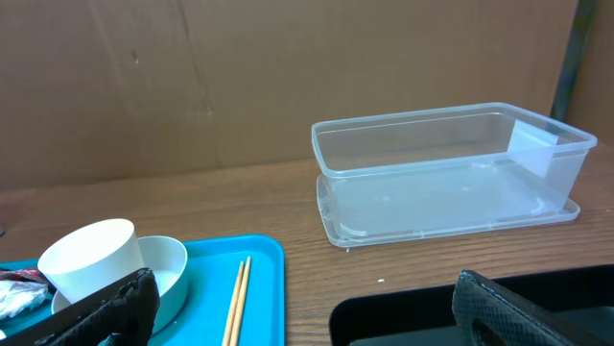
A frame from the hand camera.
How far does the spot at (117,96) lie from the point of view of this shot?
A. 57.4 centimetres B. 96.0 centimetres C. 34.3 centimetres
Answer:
A
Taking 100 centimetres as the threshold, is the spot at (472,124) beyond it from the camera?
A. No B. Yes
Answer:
A
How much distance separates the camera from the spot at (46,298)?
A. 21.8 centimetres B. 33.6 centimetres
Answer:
B
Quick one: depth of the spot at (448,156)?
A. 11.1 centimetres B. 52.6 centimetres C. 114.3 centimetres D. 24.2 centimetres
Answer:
B
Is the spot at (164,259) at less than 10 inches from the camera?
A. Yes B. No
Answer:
B
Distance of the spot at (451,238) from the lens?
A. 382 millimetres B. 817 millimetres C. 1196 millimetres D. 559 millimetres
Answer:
A
